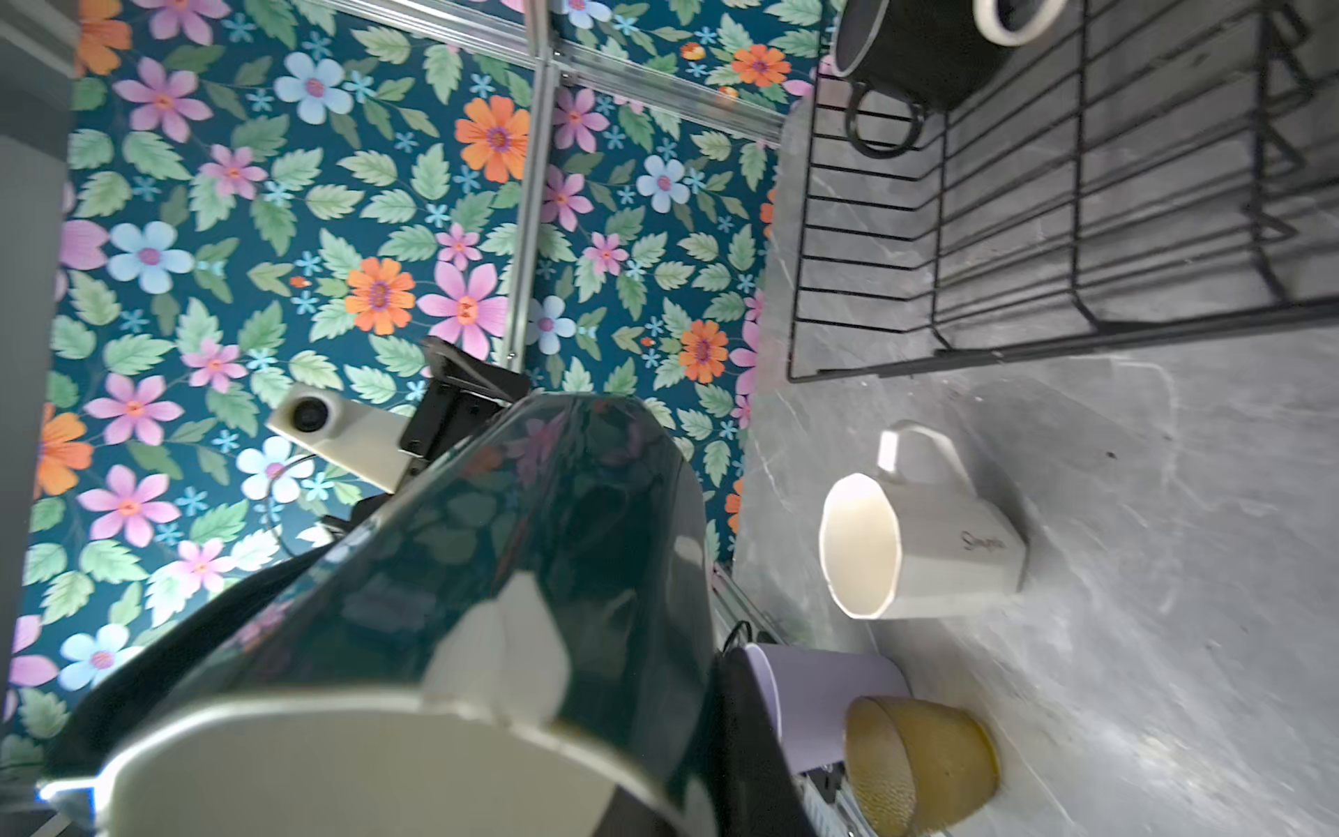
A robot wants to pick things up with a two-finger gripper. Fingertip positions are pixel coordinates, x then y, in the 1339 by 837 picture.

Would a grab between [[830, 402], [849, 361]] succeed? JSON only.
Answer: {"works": true}

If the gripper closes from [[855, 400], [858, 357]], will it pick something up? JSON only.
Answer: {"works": true}

